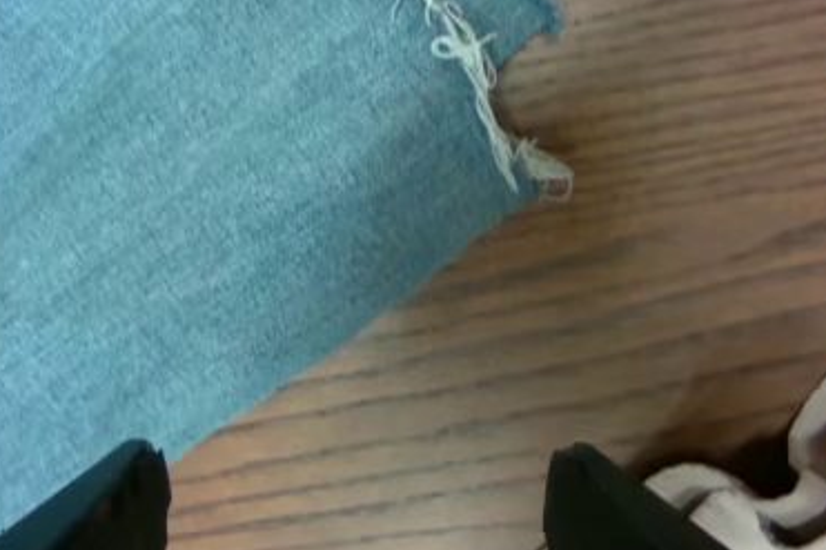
So that the arms' paths don't cross, which object should the right-hand arm in the image handle, the frayed hem seen at (x=457, y=45) or the denim seen at (x=72, y=139)? Answer in JSON. -> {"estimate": "the frayed hem"}
After rotating the image 180 degrees, is the frayed hem seen at (x=457, y=45) on the right or left of the denim seen at (x=72, y=139)? Answer in JSON. -> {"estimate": "left"}
Pulling a blind down over this picture from the top, which disappears first: the denim seen at (x=72, y=139) or the frayed hem seen at (x=457, y=45)? Answer in JSON. -> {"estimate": "the frayed hem"}
